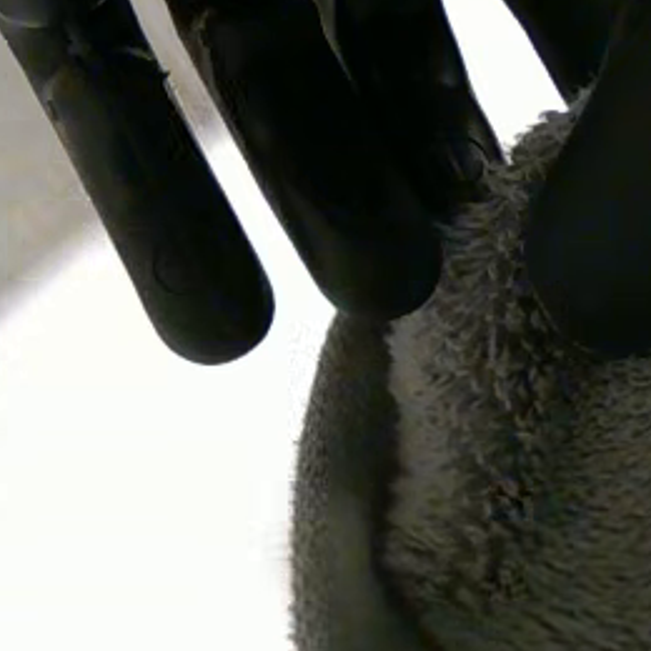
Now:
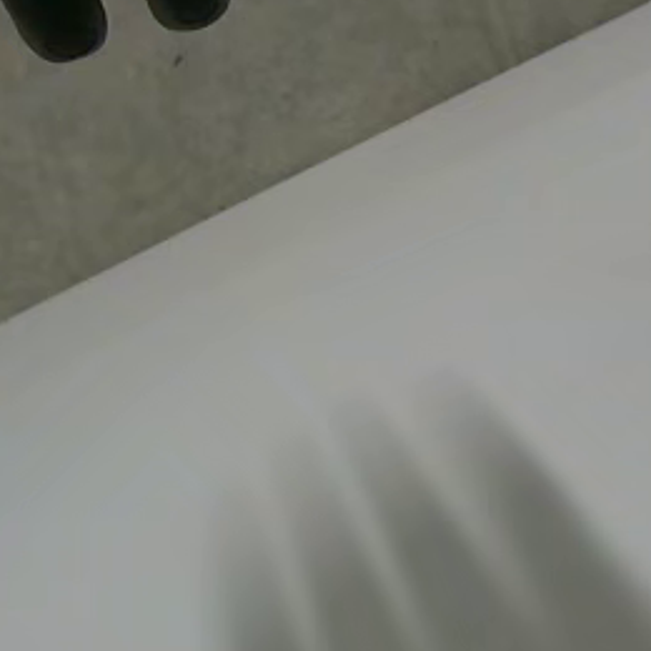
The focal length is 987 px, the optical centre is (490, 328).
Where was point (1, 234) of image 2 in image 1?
out of view
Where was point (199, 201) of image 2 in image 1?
out of view
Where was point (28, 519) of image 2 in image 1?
out of view
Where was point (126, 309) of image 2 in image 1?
out of view
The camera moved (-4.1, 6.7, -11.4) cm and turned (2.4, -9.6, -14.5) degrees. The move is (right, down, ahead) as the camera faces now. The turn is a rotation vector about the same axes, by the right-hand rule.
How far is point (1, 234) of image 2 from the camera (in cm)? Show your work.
In image 1: out of view, so can't triangulate
Depth: about 62.4 cm
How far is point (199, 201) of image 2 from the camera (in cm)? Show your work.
In image 1: out of view, so can't triangulate
Depth: about 65.9 cm
